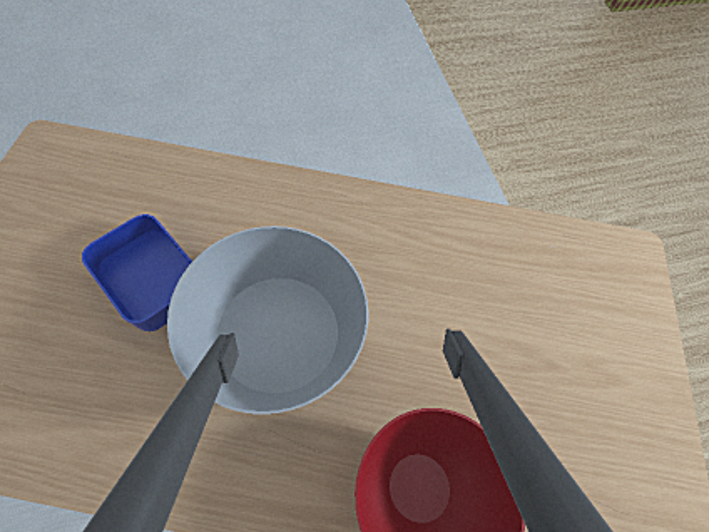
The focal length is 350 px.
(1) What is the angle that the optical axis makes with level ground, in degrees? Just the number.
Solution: 62
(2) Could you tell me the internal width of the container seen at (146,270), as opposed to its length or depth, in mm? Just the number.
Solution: 57
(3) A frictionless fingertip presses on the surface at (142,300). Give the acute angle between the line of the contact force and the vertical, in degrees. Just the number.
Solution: 0
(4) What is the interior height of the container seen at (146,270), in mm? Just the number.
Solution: 19
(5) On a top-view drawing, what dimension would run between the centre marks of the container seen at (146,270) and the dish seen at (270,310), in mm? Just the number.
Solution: 110
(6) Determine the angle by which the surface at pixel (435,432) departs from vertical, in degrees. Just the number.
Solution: 35
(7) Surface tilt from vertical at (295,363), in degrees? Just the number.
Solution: 90
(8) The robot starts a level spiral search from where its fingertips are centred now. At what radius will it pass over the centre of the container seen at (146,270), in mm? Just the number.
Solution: 160
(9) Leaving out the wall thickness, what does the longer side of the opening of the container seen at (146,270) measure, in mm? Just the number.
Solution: 76
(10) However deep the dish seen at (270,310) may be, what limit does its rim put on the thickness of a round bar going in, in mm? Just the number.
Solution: 119
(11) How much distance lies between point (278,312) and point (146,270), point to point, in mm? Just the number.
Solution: 110
